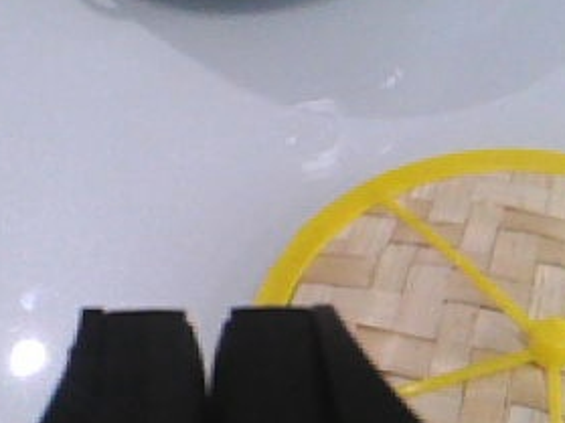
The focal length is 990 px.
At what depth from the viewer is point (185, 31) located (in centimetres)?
53.5

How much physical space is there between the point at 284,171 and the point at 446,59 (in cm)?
10.7

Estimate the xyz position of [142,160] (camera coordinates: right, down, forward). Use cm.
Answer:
(-6.8, -2.4, 48.0)

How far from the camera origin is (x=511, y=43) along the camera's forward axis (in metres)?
0.514

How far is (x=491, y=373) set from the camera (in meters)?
0.365

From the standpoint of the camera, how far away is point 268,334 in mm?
112

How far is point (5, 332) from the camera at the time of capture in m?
0.427

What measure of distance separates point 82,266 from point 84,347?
0.347 metres

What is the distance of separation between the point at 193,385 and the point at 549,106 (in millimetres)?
415

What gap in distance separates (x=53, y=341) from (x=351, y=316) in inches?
5.05

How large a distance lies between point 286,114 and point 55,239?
0.423 ft

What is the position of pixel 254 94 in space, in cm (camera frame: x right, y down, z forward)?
(-1.4, -5.9, 50.3)

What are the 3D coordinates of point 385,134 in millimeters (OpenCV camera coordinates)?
(49, -37, 483)

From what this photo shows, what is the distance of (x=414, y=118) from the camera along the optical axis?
488mm

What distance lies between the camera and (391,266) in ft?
1.329

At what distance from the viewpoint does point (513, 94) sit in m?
0.493

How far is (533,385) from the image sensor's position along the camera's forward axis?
14.20 inches
